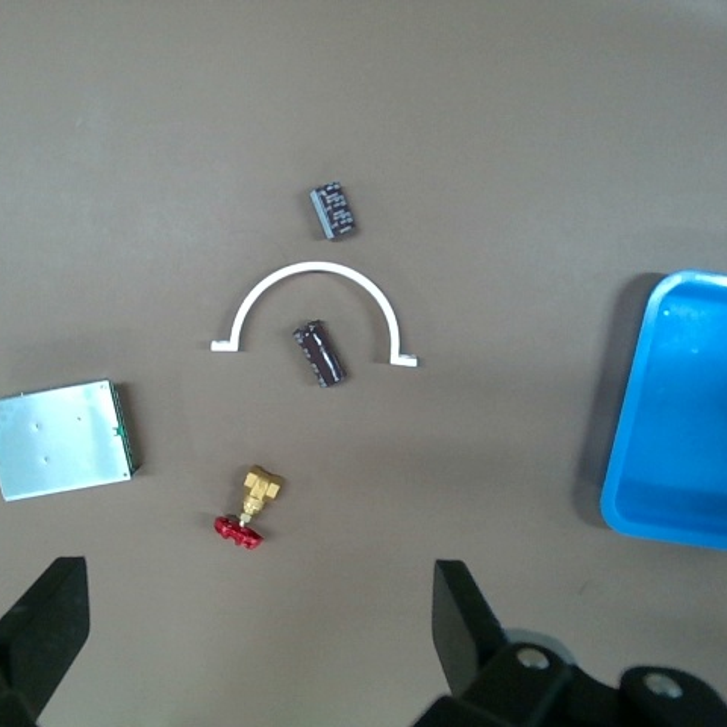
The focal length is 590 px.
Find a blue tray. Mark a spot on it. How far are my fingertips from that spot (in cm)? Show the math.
Where the fingertips would meet: pixel (260, 591), depth ≈ 16.4 cm
Blue tray: pixel (691, 477), depth ≈ 60.3 cm
Forward = object depth - fingertip depth = 60.3 - 16.4 = 43.9 cm
Right of the fingertips ≈ 41.9 cm
Down from the fingertips ≈ 5.0 cm
Total distance = √(forward² + right² + down²) = √(43.9² + 41.9² + 5.0²) = 60.9 cm
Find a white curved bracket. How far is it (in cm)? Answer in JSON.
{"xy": [399, 359], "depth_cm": 56.3}
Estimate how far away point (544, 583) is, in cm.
62.2
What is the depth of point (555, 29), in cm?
54.0
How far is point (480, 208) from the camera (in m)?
0.564
